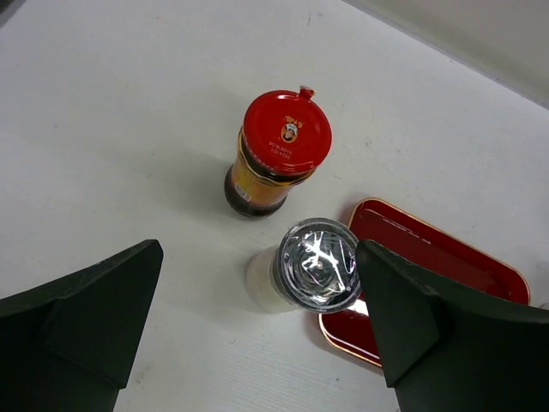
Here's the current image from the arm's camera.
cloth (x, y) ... cloth not found
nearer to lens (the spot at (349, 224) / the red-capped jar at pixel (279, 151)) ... red-capped jar at pixel (279, 151)
